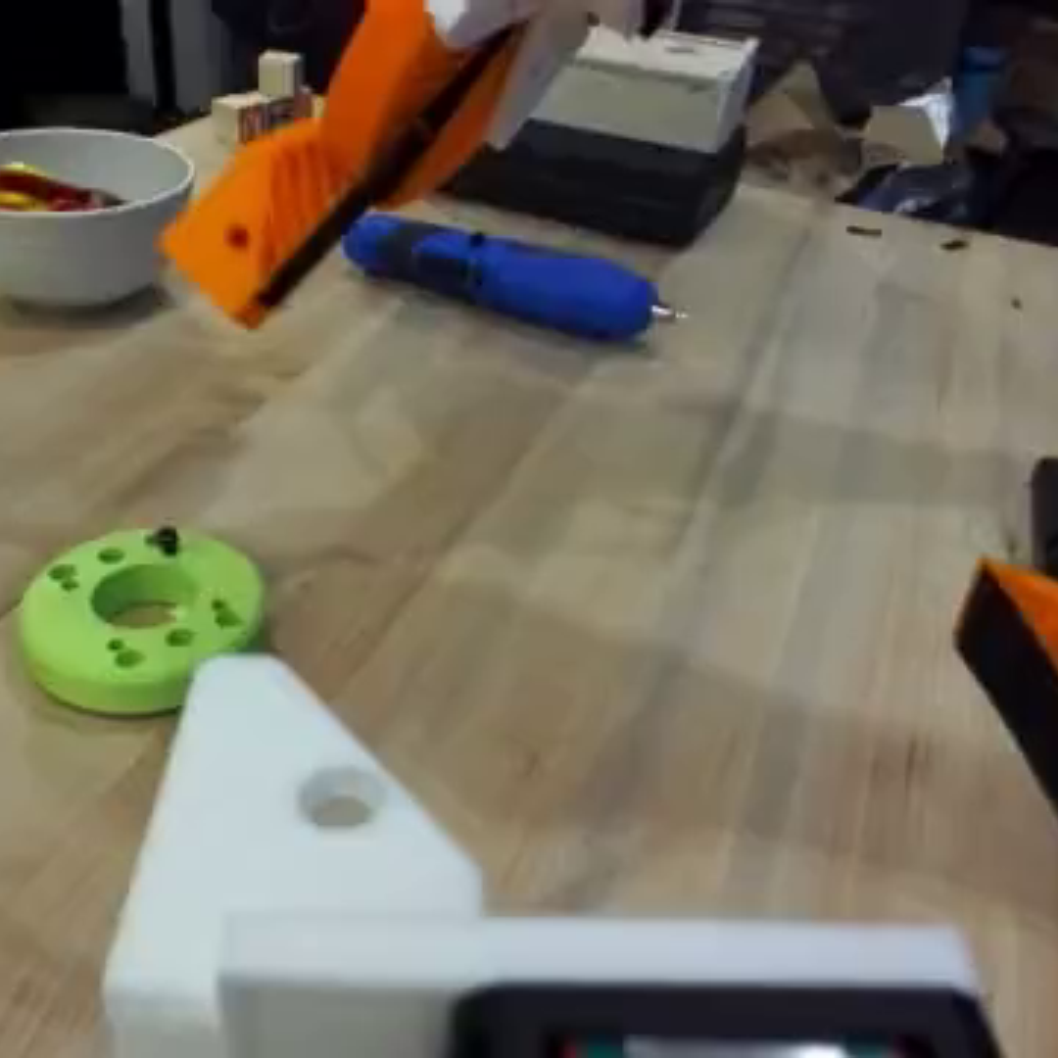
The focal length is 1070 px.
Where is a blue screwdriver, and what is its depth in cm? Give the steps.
Position in the image: (583, 295)
Edges: (503, 314), (519, 242)
Size in the image = sqrt((519 - 503)**2 + (314 - 242)**2) = 74 px
Real size ~ 4.4 cm
Distance from the camera = focal length * real size / size in the image = 1070 * 4.4 / 74 = 63.6 cm
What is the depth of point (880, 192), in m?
1.22
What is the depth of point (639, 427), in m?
0.57
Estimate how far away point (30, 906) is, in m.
0.31
